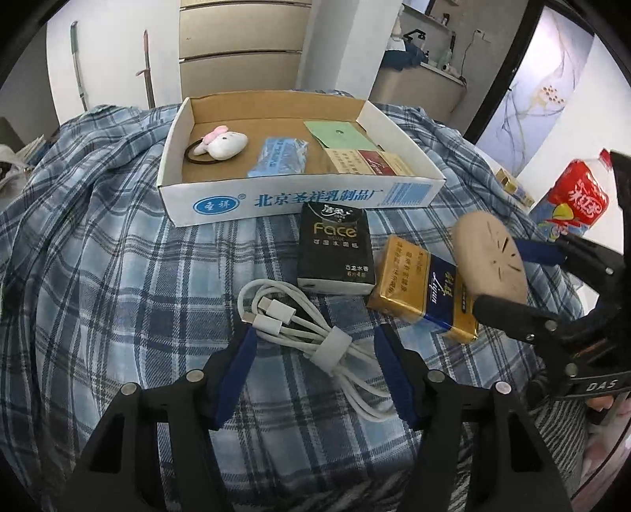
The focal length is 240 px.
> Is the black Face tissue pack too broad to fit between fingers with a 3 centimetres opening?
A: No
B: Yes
B
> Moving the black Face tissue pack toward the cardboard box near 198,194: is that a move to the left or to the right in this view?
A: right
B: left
B
